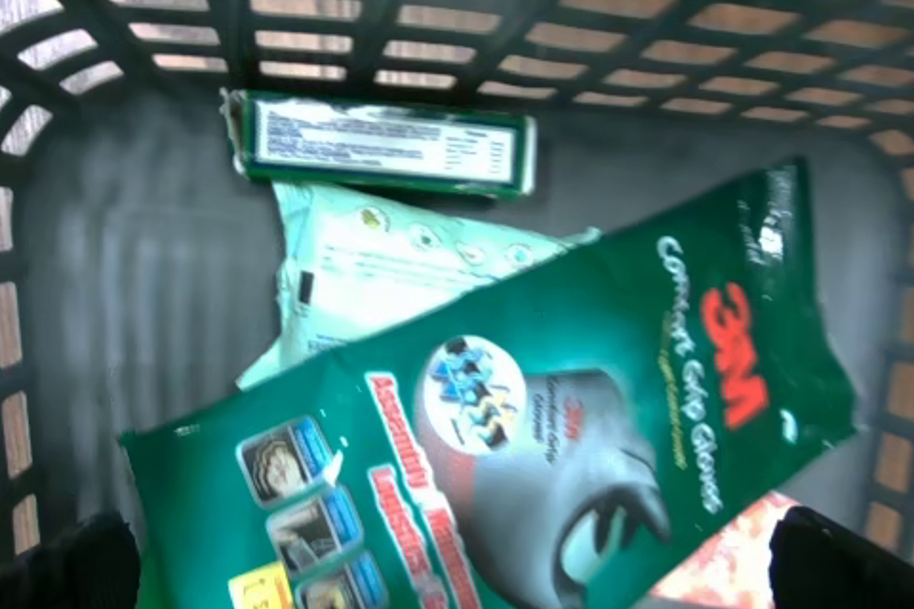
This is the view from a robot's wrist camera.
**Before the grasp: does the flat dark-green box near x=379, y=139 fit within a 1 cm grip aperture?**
Nope

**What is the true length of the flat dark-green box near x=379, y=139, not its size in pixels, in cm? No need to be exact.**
Around 10 cm long.

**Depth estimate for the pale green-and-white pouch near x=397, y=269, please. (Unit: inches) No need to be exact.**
Approximately 8 in.

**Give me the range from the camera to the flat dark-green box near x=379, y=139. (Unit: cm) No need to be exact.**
20 cm or so.

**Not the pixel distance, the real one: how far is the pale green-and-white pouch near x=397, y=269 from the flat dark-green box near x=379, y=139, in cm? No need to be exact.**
~4 cm

